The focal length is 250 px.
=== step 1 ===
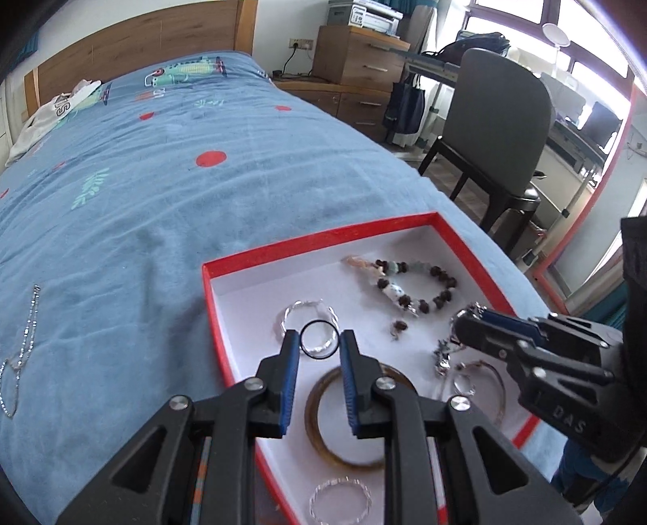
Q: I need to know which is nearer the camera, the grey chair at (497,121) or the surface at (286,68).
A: It looks like the grey chair at (497,121) is nearer.
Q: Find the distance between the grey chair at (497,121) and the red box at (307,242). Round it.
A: Best guess: 85 cm.
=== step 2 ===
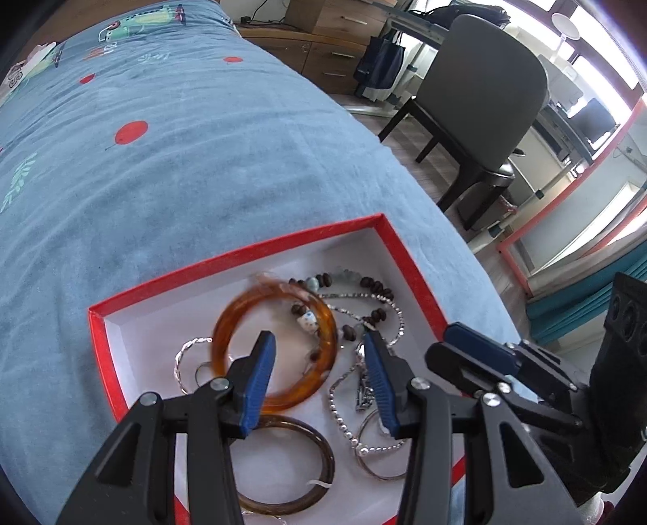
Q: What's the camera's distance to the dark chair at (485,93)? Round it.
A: It's about 47 cm away.
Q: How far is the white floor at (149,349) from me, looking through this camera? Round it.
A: Roughly 13 cm from the viewpoint.
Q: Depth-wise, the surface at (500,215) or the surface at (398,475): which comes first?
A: The surface at (398,475) is nearer the lens.
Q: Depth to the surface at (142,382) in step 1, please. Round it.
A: Looks like 12 cm.
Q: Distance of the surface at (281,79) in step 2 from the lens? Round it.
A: The camera is 34 cm from the surface at (281,79) in step 2.
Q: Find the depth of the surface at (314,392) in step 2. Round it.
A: That's 14 cm.
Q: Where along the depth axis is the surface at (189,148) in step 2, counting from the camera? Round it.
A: About 20 cm.
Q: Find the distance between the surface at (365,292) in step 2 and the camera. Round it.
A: 18 cm.
